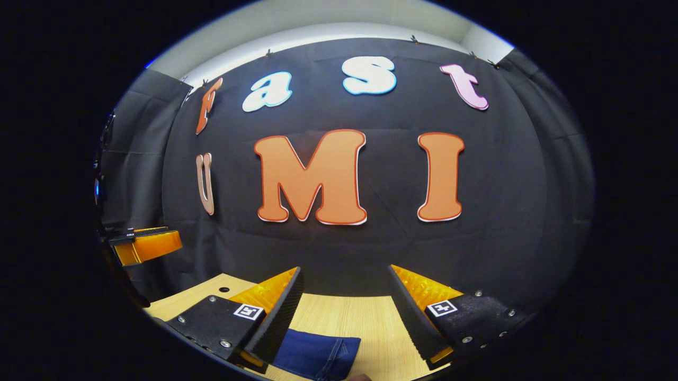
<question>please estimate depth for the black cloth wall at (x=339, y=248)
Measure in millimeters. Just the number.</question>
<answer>501</answer>
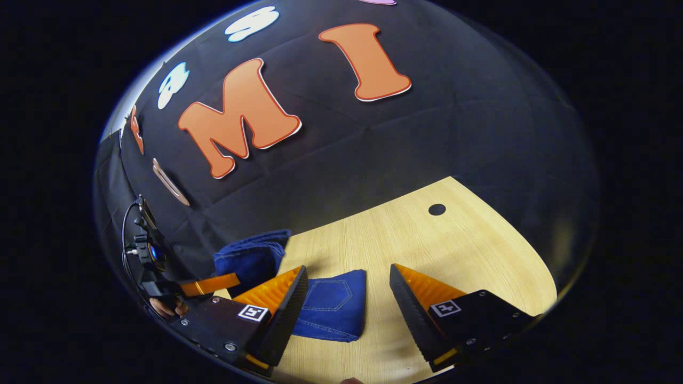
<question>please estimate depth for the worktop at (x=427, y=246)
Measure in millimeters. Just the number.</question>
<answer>357</answer>
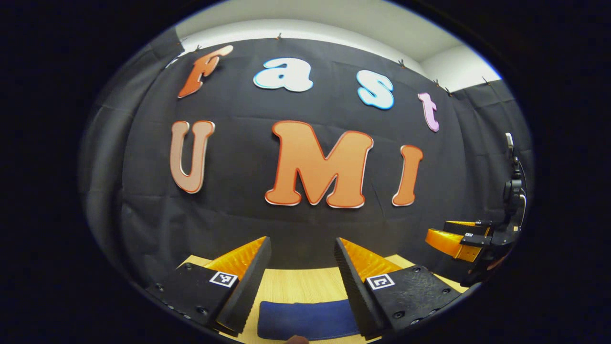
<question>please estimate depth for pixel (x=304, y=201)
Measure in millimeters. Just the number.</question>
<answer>528</answer>
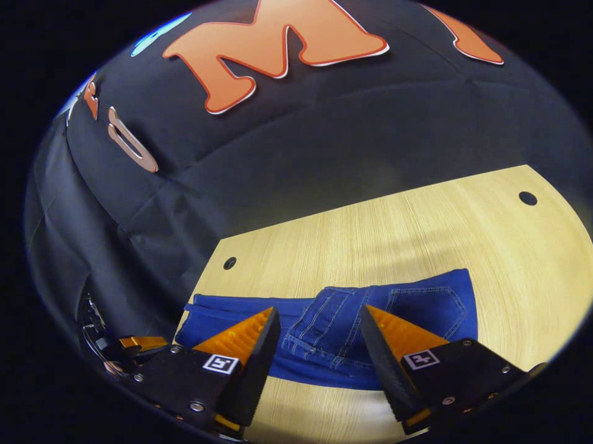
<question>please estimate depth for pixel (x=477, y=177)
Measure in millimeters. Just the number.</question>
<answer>321</answer>
